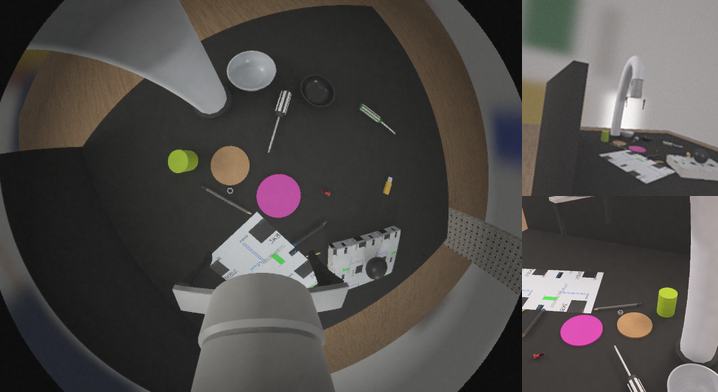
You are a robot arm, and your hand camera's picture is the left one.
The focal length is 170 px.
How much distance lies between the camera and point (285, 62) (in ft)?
1.076

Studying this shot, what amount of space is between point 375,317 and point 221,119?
2.889 meters

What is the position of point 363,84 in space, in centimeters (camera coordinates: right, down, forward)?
(27.9, -30.1, 33.9)

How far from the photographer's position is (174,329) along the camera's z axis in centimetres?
41.5

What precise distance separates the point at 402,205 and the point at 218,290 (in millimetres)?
578

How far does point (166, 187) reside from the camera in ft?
1.270

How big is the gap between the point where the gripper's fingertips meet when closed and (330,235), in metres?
0.328

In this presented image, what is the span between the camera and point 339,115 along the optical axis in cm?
35.9

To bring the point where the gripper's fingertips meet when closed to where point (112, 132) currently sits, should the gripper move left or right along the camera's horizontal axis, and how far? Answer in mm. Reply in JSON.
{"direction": "left", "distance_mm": 433}

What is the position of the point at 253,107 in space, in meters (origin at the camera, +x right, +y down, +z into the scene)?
(-0.016, -0.199, 0.354)

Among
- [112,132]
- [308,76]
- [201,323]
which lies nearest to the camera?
[308,76]

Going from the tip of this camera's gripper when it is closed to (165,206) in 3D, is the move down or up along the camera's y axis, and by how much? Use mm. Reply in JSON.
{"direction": "up", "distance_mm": 33}

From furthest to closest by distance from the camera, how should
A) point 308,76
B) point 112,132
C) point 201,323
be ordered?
point 201,323 > point 112,132 > point 308,76

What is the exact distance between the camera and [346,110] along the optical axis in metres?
0.357

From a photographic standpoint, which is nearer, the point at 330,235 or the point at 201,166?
the point at 201,166

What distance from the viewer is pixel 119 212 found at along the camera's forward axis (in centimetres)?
39.8

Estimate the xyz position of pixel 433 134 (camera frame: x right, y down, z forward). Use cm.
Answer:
(61.8, -22.1, 36.6)

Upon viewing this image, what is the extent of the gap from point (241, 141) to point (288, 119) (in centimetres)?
11.9

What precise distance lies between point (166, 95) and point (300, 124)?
0.339 m

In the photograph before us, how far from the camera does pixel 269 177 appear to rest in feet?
1.265

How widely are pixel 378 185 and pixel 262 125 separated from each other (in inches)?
13.67

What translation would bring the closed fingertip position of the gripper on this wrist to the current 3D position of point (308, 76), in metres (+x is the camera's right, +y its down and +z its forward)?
(0.108, -0.327, 0.153)

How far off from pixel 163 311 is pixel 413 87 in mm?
1133

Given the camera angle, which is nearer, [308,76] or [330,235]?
[308,76]

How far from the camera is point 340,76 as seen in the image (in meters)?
0.335

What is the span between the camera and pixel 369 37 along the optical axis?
29.8 cm
